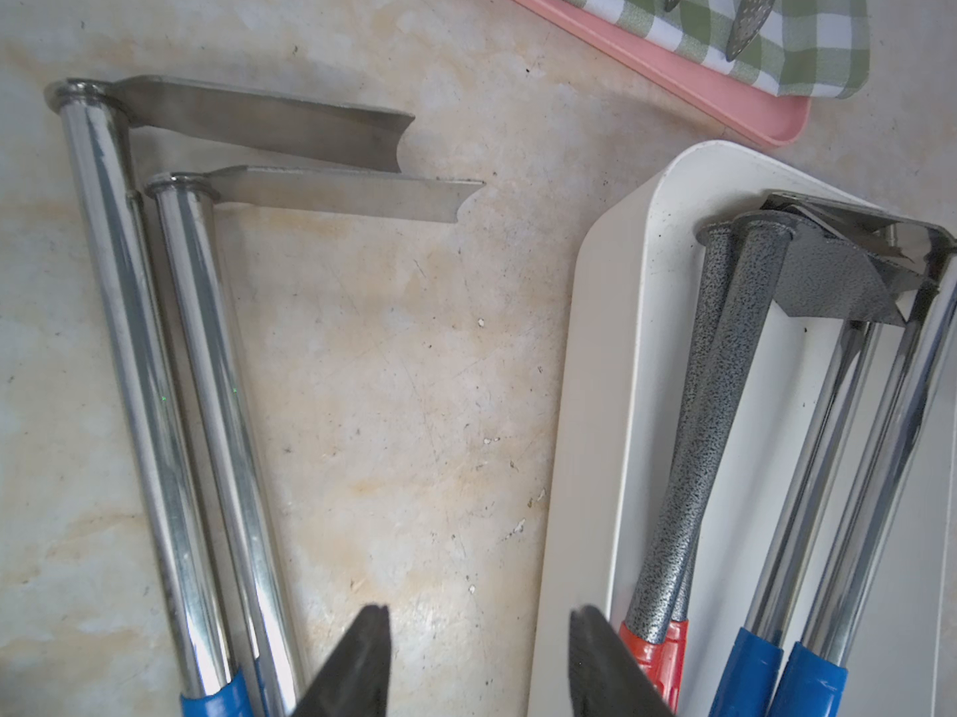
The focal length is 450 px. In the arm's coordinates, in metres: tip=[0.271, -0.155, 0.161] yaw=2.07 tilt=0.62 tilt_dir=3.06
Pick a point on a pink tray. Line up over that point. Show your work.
Pink tray: at (765, 116)
Spot straight below the gripper: (359, 469)
Offset right in the image ≈ 0.289 m
Offset up in the image ≈ 0.222 m
Image right, in the arm's axes = (cos(yaw), sin(yaw)) = (cos(2.07), sin(2.07)) = (-0.479, 0.878)
Image up, in the arm's axes = (-sin(yaw), cos(yaw)) = (-0.878, -0.479)
Move = offset right × image right + offset up × image up = 0.289 × (-0.479, 0.878) + 0.222 × (-0.878, -0.479) = (-0.333, 0.147) m
Target = tip + move = (0.271, -0.155) + (-0.333, 0.147) = (-0.062, -0.008) m
Length of the move = √((-0.333)² + 0.147²) = 0.364 m
Lined up before moving (within 0.02 m)? 0.364 ≥ 0.02, so no
